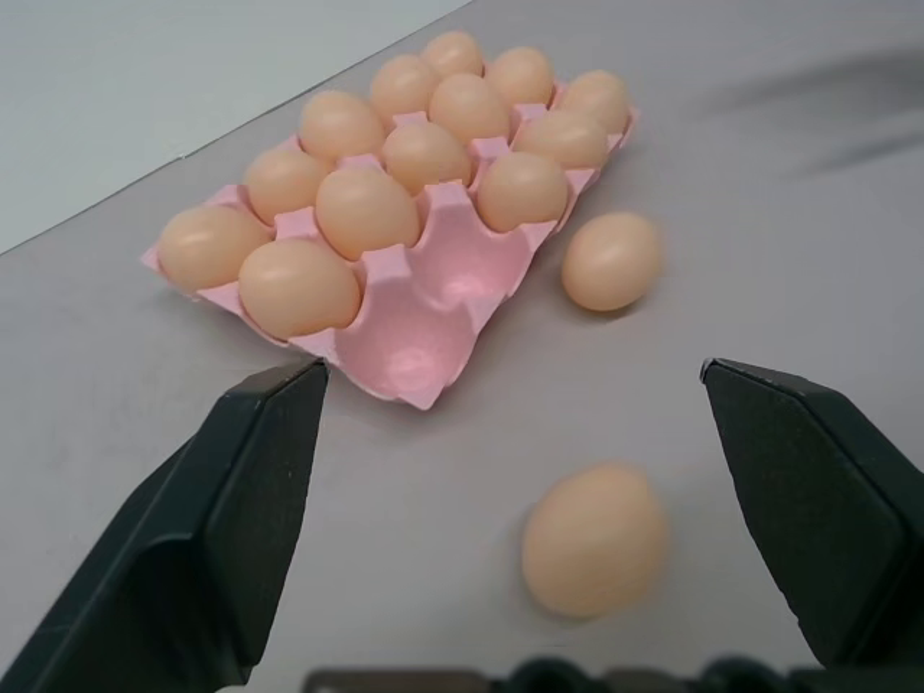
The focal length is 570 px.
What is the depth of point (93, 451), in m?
0.183
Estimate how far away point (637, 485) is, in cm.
14.9
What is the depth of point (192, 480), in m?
0.063
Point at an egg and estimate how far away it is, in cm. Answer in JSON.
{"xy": [595, 540], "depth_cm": 14.1}
